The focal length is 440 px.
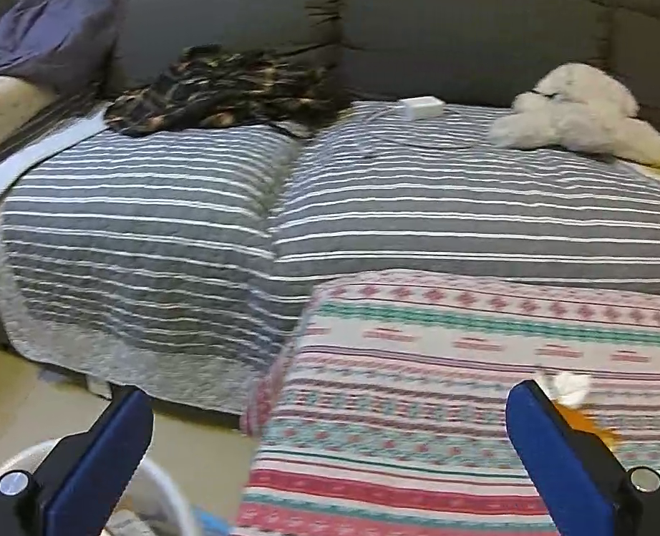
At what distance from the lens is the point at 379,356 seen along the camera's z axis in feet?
1.077

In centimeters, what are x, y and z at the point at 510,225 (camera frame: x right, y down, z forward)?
(17.9, -4.2, 41.0)

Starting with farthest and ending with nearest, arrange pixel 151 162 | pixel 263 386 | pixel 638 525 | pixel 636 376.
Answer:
pixel 151 162 > pixel 263 386 > pixel 636 376 > pixel 638 525

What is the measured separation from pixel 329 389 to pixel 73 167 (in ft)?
1.605

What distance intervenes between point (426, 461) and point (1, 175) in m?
0.689

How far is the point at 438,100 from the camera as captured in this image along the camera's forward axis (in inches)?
27.96

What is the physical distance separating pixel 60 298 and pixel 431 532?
0.561 meters

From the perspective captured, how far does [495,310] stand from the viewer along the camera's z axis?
1.169 feet

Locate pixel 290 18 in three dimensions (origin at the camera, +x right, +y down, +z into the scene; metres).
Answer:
(-0.079, -0.509, 0.797)

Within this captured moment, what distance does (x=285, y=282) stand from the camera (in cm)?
43.5

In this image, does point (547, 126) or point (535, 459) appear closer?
point (535, 459)

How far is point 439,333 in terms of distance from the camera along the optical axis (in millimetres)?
343

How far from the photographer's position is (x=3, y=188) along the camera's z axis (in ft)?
1.669

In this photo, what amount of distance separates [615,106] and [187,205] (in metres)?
0.600

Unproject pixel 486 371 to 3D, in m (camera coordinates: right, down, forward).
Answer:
(0.118, 0.078, 0.313)

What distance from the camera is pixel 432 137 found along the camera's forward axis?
0.623 metres

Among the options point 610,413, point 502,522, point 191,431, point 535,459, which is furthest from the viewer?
point 191,431

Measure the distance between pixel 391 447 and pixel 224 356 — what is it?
318 millimetres

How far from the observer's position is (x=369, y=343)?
0.340 meters

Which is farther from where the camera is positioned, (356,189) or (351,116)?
(351,116)

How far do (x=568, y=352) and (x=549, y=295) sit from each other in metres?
0.064

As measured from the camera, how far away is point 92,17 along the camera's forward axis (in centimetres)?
77.5

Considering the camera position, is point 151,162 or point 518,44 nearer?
point 151,162
